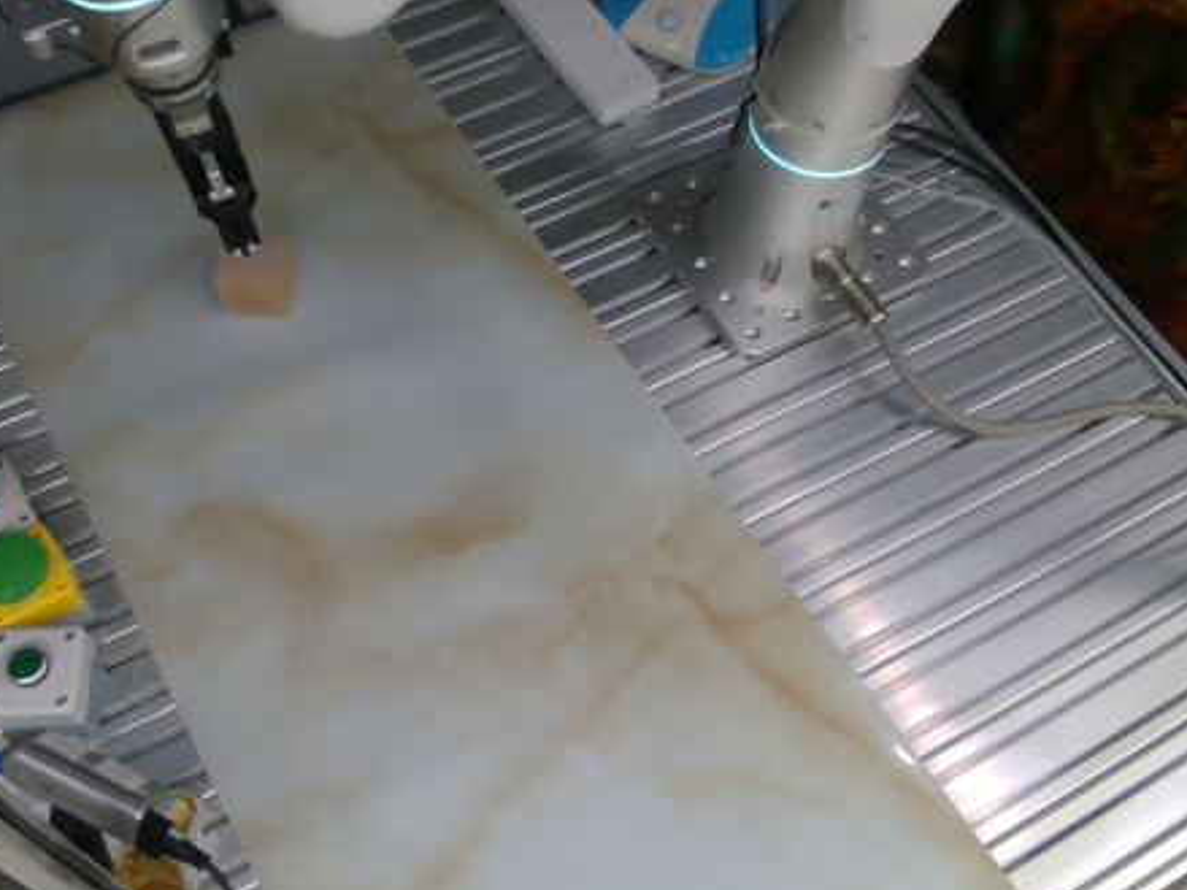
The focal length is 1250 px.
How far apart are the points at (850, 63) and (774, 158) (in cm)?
12.9
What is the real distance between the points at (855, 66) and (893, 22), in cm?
4.9
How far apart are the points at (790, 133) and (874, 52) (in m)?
0.111
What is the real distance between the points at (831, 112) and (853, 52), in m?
0.065
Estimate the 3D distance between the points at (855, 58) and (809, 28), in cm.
4.3
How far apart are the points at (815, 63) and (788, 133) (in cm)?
8.0
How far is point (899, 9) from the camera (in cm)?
91.6
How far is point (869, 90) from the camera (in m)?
0.997
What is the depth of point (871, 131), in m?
1.048
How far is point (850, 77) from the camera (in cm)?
98.2
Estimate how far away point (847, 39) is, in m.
0.947
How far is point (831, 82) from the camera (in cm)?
99.1
